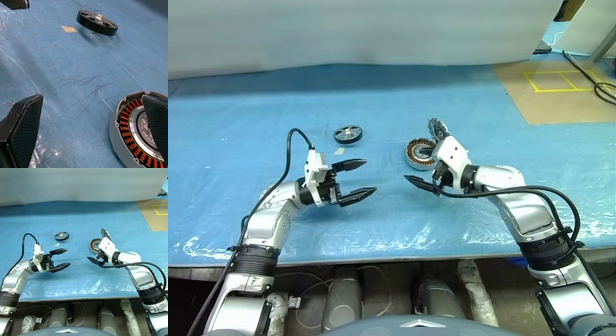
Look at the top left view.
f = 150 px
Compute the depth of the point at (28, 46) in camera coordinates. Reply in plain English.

Approximately 24 centimeters.

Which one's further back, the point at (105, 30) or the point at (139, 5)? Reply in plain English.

The point at (139, 5) is the more distant one.

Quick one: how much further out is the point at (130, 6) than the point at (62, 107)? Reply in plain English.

The point at (130, 6) sits 25 centimeters further back.

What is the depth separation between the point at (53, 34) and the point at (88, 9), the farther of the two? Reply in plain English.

Approximately 10 centimeters.

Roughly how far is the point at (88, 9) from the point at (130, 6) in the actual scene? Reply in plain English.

It's about 14 centimeters.

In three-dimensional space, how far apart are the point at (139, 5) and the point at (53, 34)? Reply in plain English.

Estimated: 33 centimeters.

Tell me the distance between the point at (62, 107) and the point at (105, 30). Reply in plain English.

17 centimeters or so.

